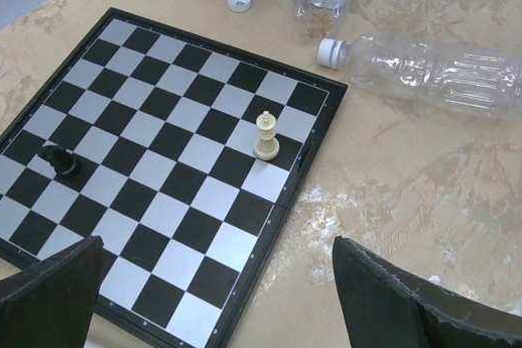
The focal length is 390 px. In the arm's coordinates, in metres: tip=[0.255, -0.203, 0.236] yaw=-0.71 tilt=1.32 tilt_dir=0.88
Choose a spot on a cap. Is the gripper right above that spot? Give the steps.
Cap: pixel (329, 46)
Spot straight below the gripper: (249, 325)
Gap right in the picture ~ 0.097 m
Gap up in the picture ~ 0.288 m
Picture right, in the arm's axes = (cos(yaw), sin(yaw)) = (cos(-0.71), sin(-0.71)) = (0.758, -0.652)
Picture up, in the arm's axes = (-sin(yaw), cos(yaw)) = (0.652, 0.758)
Move = gap right * picture right + gap up * picture up = 0.097 * (0.758, -0.652) + 0.288 * (0.652, 0.758) = (0.261, 0.155) m
Target = tip + move = (0.255, -0.203) + (0.261, 0.155) = (0.516, -0.048) m
Length of the move = sqrt(0.261**2 + 0.155**2) = 0.304 m
Lined up (within 0.02 m)? 0.304 >= 0.02, so no
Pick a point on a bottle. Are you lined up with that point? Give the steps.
Bottle: pixel (492, 84)
Spot straight below the gripper: (249, 325)
Gap right in the picture ~ 0.243 m
Gap up in the picture ~ 0.209 m
Picture right, in the arm's axes = (cos(yaw), sin(yaw)) = (cos(-0.71), sin(-0.71)) = (0.758, -0.652)
Picture up, in the arm's axes = (-sin(yaw), cos(yaw)) = (0.652, 0.758)
Move = gap right * picture right + gap up * picture up = 0.243 * (0.758, -0.652) + 0.209 * (0.652, 0.758) = (0.320, 0.000) m
Target = tip + move = (0.255, -0.203) + (0.320, 0.000) = (0.575, -0.203) m
Length of the move = sqrt(0.320**2 + 0.000**2) = 0.320 m
Lined up (within 0.02 m)? 0.320 >= 0.02, so no
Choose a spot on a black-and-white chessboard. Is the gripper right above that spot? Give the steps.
Black-and-white chessboard: pixel (154, 104)
Spot straight below the gripper: (249, 325)
Gap right in the picture ~ -0.097 m
Gap up in the picture ~ 0.225 m
Picture right, in the arm's axes = (cos(yaw), sin(yaw)) = (cos(-0.71), sin(-0.71)) = (0.758, -0.652)
Picture up, in the arm's axes = (-sin(yaw), cos(yaw)) = (0.652, 0.758)
Move = gap right * picture right + gap up * picture up = -0.097 * (0.758, -0.652) + 0.225 * (0.652, 0.758) = (0.073, 0.234) m
Target = tip + move = (0.255, -0.203) + (0.073, 0.234) = (0.328, 0.031) m
Length of the move = sqrt(0.073**2 + 0.234**2) = 0.245 m
Lined up (within 0.02 m)? 0.245 >= 0.02, so no
